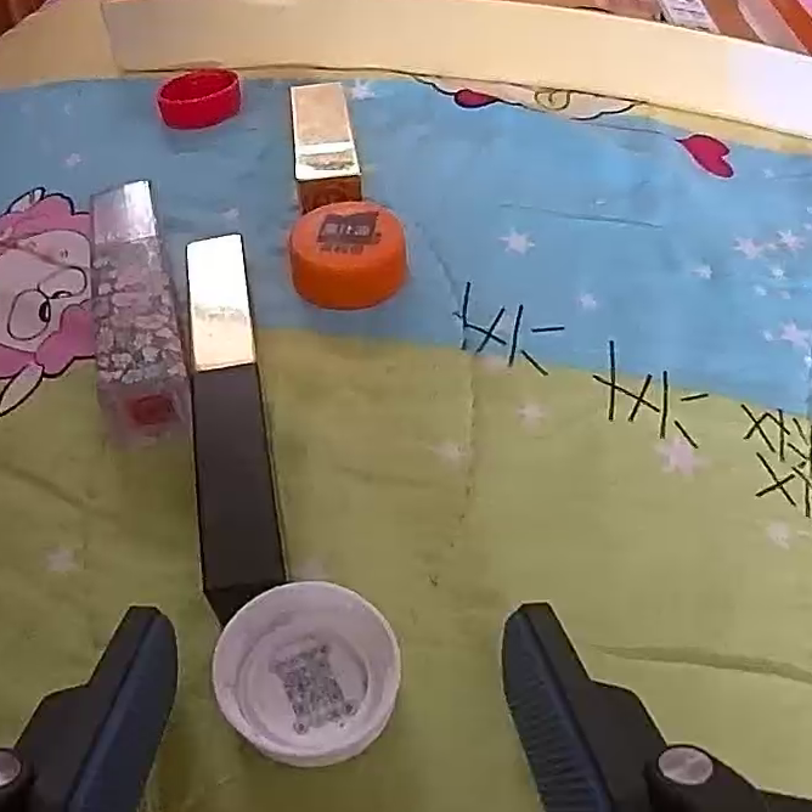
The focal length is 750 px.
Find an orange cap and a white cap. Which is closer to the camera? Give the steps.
Orange cap: at (349, 251), depth ≈ 17.8 cm
White cap: at (308, 663), depth ≈ 12.3 cm
Comparison: 12.3 < 17.8
Closer to the camera: white cap
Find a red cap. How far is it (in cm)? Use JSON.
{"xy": [201, 97], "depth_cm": 25.4}
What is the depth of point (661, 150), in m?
0.222
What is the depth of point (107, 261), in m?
0.175
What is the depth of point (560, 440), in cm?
15.4
